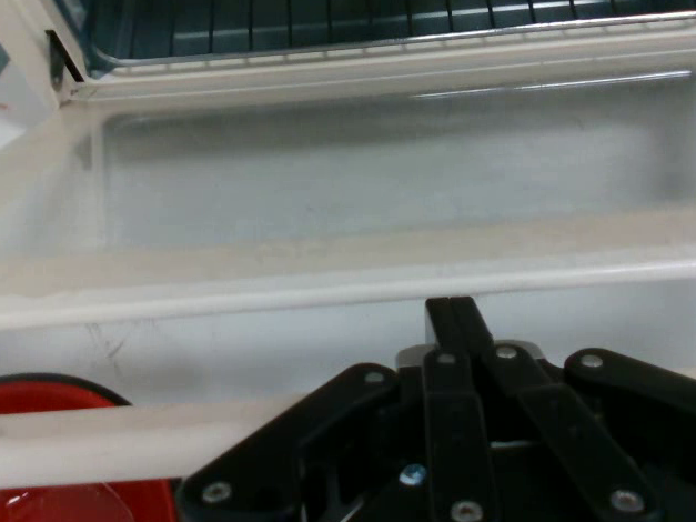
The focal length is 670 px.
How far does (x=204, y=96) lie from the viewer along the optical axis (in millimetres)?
406

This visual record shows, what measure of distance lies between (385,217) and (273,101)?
101 millimetres

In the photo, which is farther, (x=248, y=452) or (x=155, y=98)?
(x=155, y=98)

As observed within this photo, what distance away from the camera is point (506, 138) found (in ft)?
1.32

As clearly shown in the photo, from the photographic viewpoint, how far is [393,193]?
15.55 inches

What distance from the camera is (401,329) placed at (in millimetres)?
376

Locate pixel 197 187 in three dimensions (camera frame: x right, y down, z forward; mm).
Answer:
(-90, -44, 402)

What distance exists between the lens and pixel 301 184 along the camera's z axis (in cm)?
40.0

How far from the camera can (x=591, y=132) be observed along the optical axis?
40.1 cm

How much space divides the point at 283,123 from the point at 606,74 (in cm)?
19.7

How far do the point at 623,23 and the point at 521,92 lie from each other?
0.07m

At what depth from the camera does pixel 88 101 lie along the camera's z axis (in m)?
0.40

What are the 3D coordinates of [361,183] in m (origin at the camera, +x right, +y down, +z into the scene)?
(0.008, -0.046, 0.398)

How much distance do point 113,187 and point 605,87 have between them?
30.1cm

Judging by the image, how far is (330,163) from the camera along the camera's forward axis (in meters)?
0.40

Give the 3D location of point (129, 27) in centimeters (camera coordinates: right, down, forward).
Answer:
(-13.1, -14.1, 40.6)

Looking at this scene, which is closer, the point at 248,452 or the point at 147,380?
the point at 248,452

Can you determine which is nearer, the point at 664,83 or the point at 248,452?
the point at 248,452

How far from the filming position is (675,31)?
388 mm

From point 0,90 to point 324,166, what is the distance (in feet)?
0.76
